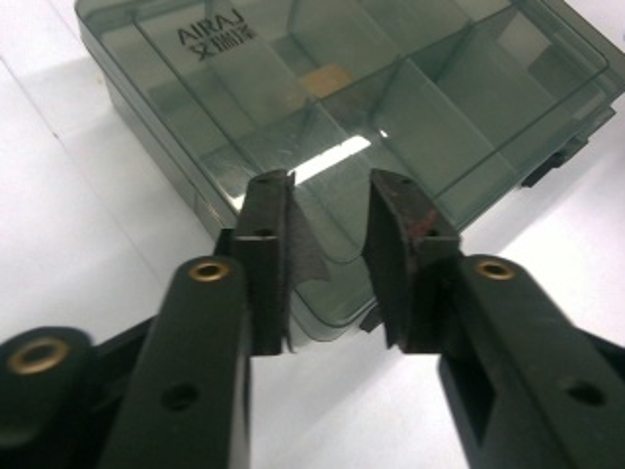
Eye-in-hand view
Check which of the point at [79, 129] and the point at [110, 71] is farther from the camera. Tell me briefly.
I'd go with the point at [79, 129].
Please determine how far apart the point at [79, 129] and the point at [124, 151] are. Give it in cm. Tell me briefly.
Close to 1.9 centimetres.
I'd like the distance from the camera to the point at [282, 159]. Give it in cm. Tell me briefly.
Estimated at 13.3 centimetres.
Say the depth of the point at [487, 176]. Give it in cm. Tell me briefly.
Roughly 14.6 centimetres from the viewpoint.
I need the actual distance from the point at [110, 71] to the point at [374, 425], not the on-screen one. Give it in cm. Tell me briefly.
About 15.0 centimetres, straight-line.
Is the point at [450, 192] more than 8.9 centimetres from where the picture was taken? Return a boolean.
true
how far between the point at [487, 176] and the point at [282, 159]
Give it in cm. Tell me briefly.
Estimated: 7.1 centimetres.
Taking 40 centimetres as the threshold, is the point at [124, 151] beyond it from the camera? Return a boolean.
false
